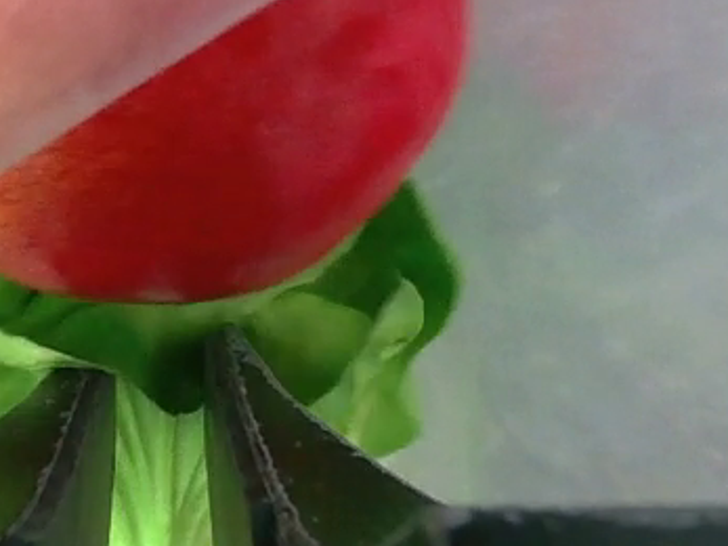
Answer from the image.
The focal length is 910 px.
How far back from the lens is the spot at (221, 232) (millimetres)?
That's 133 mm.

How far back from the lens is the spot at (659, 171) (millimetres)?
That's 299 mm.

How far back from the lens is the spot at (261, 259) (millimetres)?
That's 137 mm.

